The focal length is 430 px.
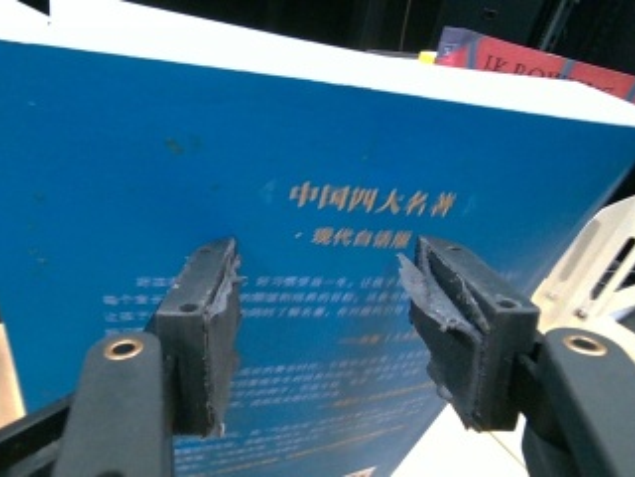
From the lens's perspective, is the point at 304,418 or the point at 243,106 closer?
the point at 243,106

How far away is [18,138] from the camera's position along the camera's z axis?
0.071 m

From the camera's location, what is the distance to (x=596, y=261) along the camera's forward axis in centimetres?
37.5

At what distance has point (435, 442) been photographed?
30.2 centimetres

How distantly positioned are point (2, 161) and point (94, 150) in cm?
2.3

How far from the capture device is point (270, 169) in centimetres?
10.5

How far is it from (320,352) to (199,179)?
0.086 metres

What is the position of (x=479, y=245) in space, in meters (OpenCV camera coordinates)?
(0.053, 0.002, 0.145)

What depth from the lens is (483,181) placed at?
0.428 ft

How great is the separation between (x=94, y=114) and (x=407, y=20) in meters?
1.808

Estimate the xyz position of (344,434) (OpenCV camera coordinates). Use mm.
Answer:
(13, 94, 207)

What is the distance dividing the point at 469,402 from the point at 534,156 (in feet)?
0.270

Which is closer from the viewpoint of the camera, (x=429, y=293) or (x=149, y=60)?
(x=149, y=60)

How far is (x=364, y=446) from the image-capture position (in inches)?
8.80

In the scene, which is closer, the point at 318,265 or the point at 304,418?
the point at 318,265

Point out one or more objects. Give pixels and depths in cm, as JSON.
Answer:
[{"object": "red book", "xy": [542, 64], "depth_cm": 30.1}]

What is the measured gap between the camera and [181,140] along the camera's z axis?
89mm

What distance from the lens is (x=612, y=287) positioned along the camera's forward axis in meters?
0.370
